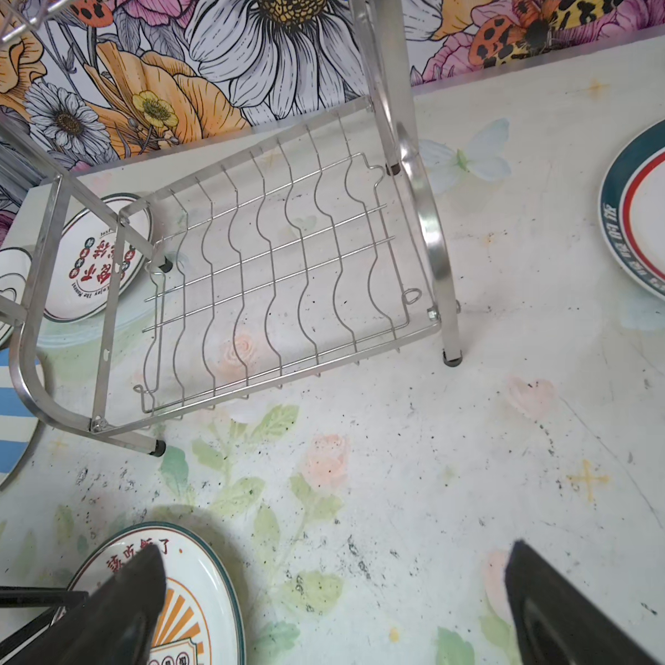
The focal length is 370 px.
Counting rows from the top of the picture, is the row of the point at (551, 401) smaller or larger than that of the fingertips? The row number is smaller for the point at (551, 401).
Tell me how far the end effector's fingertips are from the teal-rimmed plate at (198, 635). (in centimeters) About 30.0 centimetres straight-line.
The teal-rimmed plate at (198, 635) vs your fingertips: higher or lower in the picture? The teal-rimmed plate at (198, 635) is lower in the picture.
